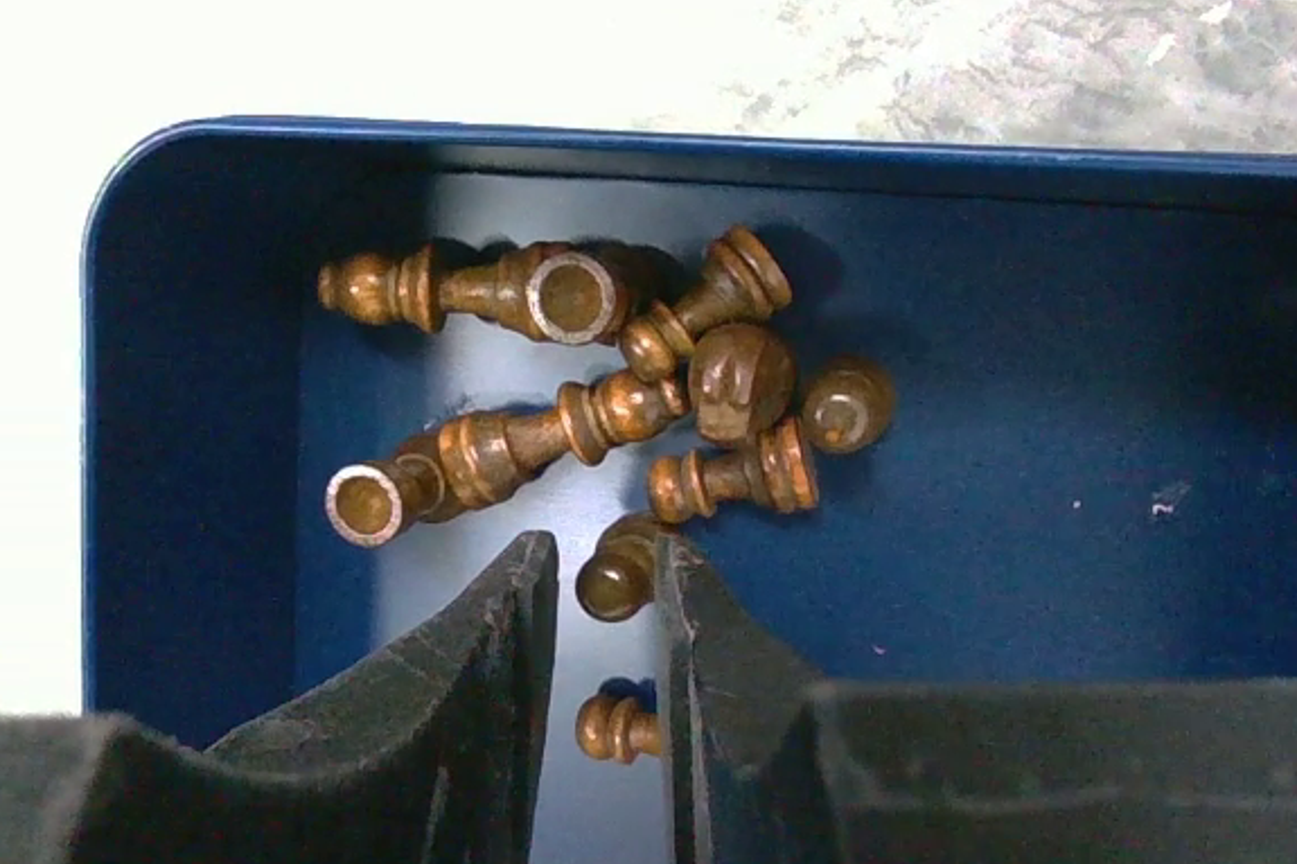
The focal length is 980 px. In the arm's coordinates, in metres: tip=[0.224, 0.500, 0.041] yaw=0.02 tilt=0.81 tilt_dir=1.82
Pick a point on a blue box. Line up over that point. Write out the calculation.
Blue box: pixel (1219, 470)
Going straight down, the gripper lands at: (611, 555)
Error right in the image ≈ 0.092 m
Error up in the image ≈ 0.013 m
Image right, in the arm's axes = (cos(yaw), sin(yaw)) = (cos(0.02), sin(0.02)) = (1.000, 0.020)
Image up, in the arm's axes = (-sin(yaw), cos(yaw)) = (-0.020, 1.000)
Move = error right · image right + error up · image up = 0.092 · (1.000, 0.020) + 0.013 · (-0.020, 1.000) = (0.092, 0.015) m
Goal = tip + move = (0.224, 0.500) + (0.092, 0.015) = (0.316, 0.515) m
Distance to move = √(0.092² + 0.015²) = 0.093 m
Lined up before the move (within 0.02 m)? 0.093 ≥ 0.02, so no
